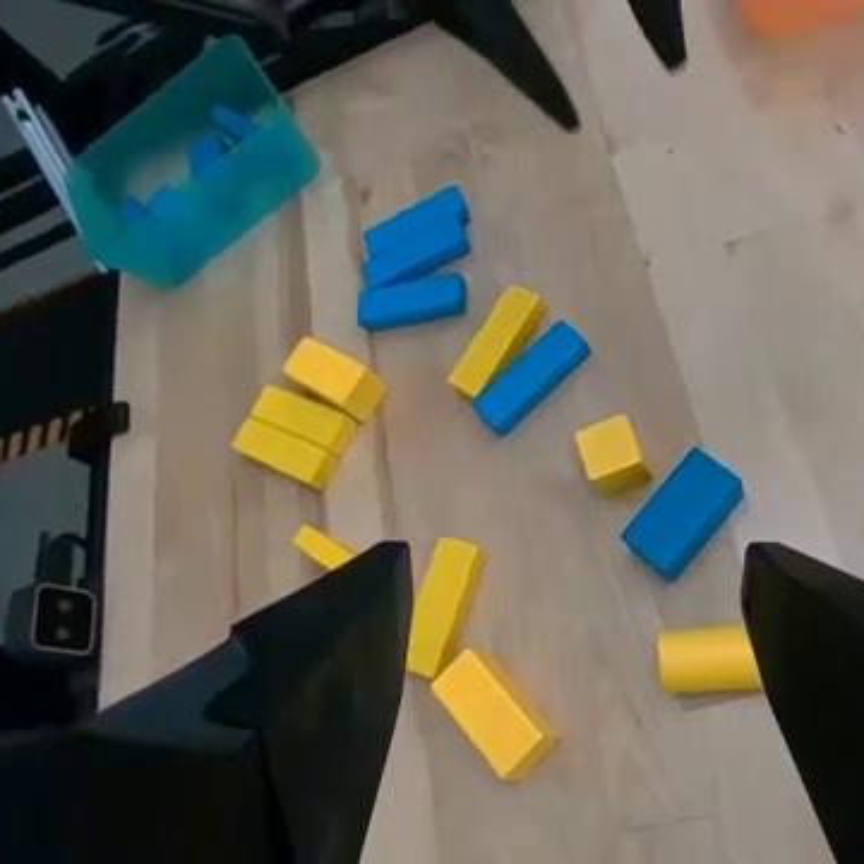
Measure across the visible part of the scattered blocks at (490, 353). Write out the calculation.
Physical span ≈ 7.7 cm
Endpoints: (463, 396), (531, 292)
Span in the image = √((531 - 463)² + (396 - 292)²) = 124 px
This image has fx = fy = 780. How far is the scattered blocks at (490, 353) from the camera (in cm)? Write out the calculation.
Distance = focal length × physical span / span in the image = 780 × 7.7 / 124 = 48.4 cm
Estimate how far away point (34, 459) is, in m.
1.828
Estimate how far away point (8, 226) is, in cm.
75.0
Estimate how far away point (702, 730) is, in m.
0.371
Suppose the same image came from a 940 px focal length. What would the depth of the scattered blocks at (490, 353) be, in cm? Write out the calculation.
Distance = focal length × physical span / span in the image = 940 × 7.7 / 124 = 58.4 cm
